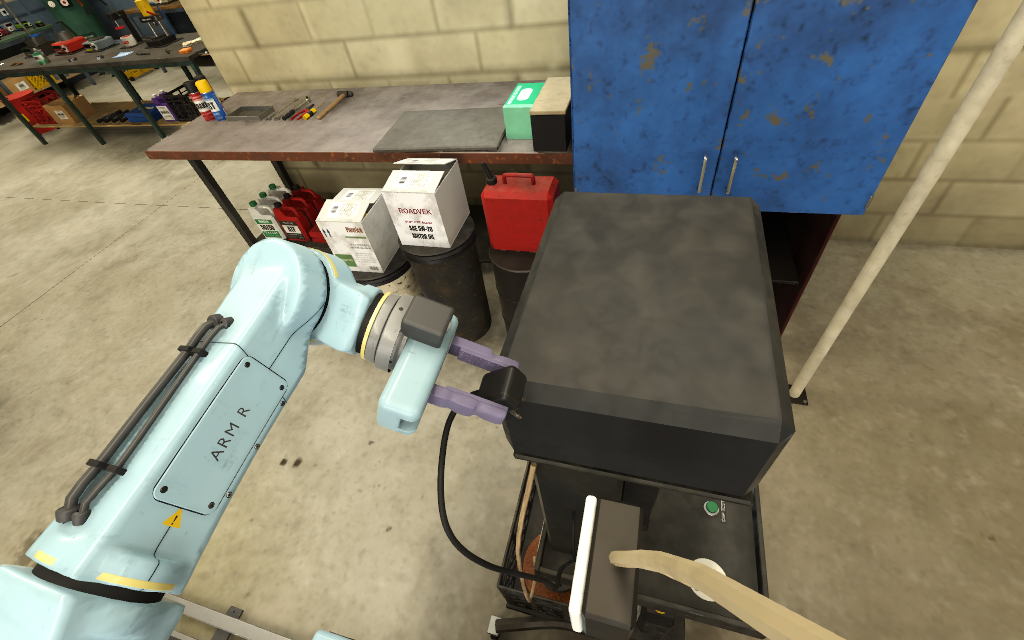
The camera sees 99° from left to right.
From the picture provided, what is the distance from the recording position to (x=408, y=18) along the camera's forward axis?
2304mm

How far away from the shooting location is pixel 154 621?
0.850 feet

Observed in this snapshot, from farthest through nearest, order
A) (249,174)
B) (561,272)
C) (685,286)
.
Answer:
1. (249,174)
2. (561,272)
3. (685,286)

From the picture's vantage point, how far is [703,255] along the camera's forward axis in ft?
1.763

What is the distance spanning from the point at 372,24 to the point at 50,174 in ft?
16.879

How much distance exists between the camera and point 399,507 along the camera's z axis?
6.087 ft

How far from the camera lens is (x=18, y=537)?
199.6 cm

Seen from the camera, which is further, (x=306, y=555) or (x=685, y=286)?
(x=306, y=555)

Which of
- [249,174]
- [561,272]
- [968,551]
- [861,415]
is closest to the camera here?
[561,272]

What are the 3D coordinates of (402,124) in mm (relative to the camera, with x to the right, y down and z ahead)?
(-535, -955, 2139)

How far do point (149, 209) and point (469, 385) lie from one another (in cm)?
385.1

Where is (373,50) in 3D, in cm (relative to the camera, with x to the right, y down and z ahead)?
(-78.3, -152.4, 247.7)

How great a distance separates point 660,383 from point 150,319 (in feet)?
11.799

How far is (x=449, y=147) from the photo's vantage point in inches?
75.19

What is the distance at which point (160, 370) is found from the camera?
2.600 m

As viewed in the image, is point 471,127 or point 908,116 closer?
point 908,116

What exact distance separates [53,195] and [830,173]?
6.610 meters

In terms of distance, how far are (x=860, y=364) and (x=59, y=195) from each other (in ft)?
22.699

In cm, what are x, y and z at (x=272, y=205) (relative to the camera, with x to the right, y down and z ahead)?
(-165.8, -79.2, 303.0)

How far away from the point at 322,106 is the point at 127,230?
8.683 feet

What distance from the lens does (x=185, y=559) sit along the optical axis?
27.6 cm

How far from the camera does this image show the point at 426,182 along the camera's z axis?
1.778 m
